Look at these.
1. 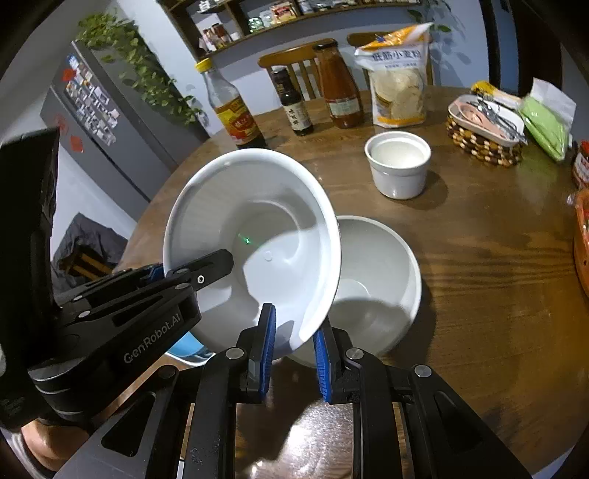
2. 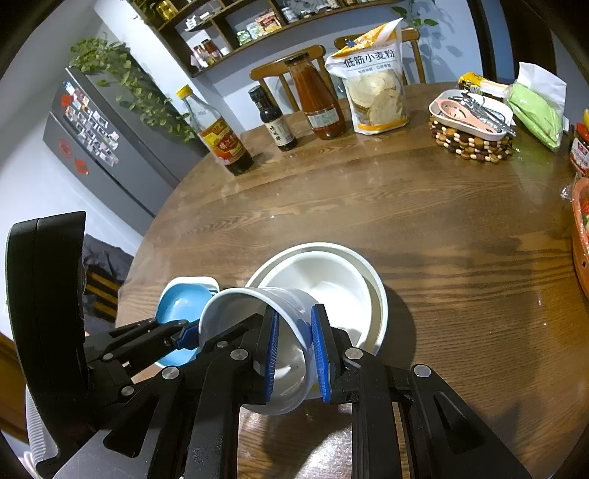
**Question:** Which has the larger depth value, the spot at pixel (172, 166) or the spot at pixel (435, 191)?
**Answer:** the spot at pixel (172, 166)

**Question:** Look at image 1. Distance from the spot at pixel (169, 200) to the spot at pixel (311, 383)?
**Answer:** 53.3 cm

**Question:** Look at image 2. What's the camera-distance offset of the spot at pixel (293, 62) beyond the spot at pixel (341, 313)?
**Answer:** 9.6 cm

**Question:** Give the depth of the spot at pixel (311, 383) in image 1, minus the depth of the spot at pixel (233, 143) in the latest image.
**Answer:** -23.8 cm

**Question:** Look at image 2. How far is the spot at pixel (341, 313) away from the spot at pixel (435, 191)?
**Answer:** 20.6 cm

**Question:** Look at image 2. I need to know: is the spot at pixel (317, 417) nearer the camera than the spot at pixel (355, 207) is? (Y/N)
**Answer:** Y

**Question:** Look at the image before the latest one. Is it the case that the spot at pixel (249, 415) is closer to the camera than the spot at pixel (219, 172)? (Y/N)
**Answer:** N

